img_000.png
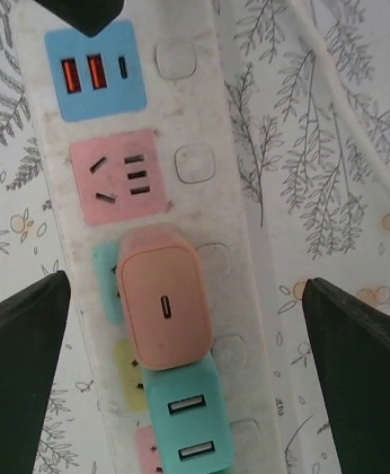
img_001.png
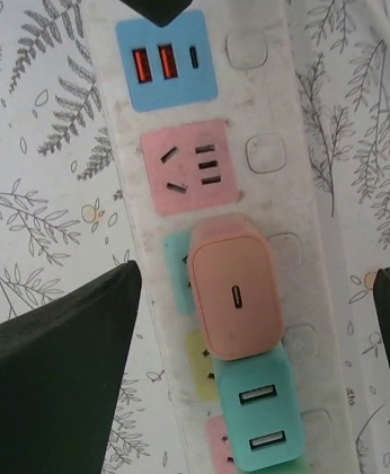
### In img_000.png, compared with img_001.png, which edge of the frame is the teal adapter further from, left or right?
right

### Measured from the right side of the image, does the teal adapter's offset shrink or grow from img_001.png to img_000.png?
grow

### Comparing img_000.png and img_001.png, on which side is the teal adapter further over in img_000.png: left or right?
left

